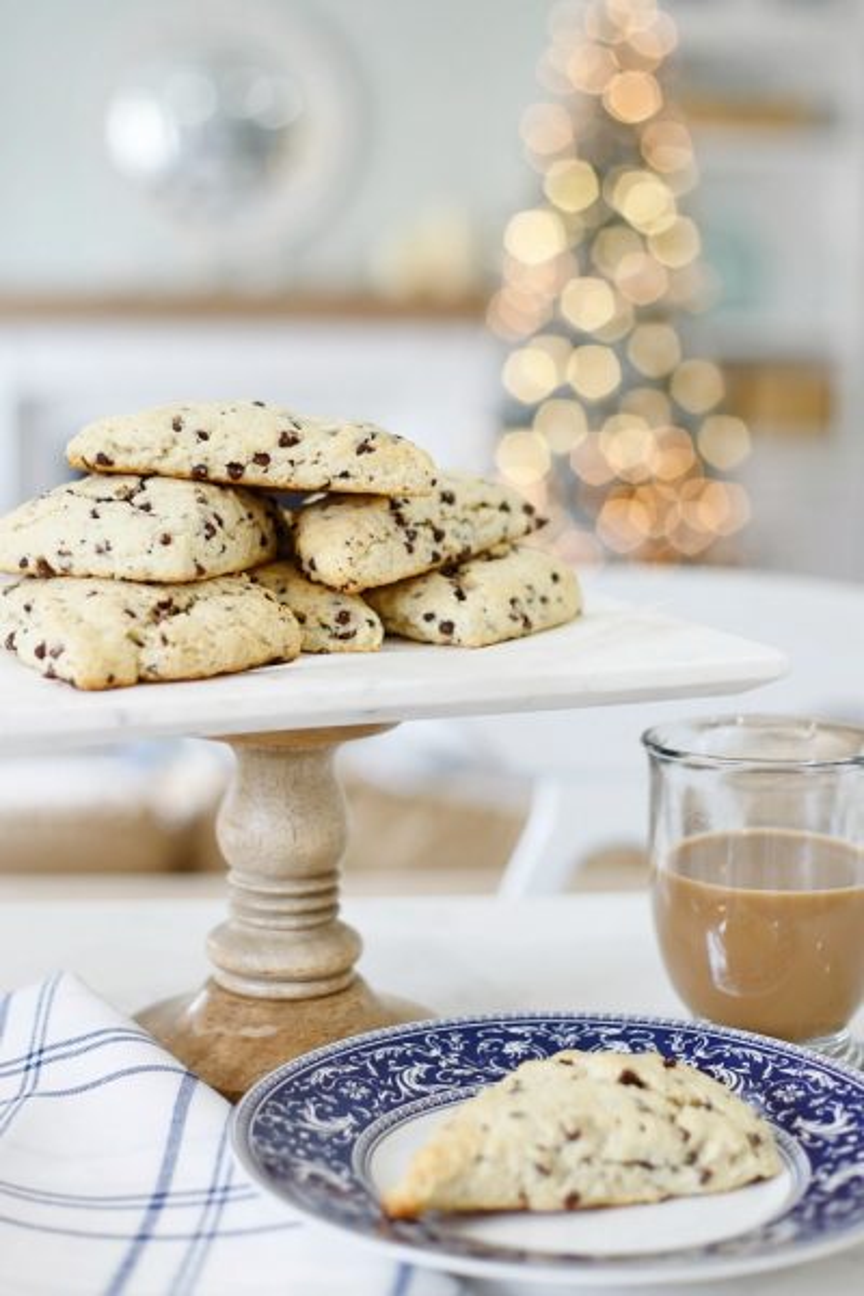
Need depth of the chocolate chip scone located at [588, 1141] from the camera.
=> approx. 79.7 cm
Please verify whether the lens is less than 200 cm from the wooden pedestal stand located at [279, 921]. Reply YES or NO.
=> YES
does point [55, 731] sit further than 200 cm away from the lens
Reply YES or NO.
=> NO
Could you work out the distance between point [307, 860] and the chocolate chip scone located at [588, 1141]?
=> approx. 20.9 cm
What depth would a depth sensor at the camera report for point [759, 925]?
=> approx. 94.5 cm
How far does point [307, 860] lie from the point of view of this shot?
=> approx. 97.6 cm
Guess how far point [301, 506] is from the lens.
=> approx. 95.7 cm
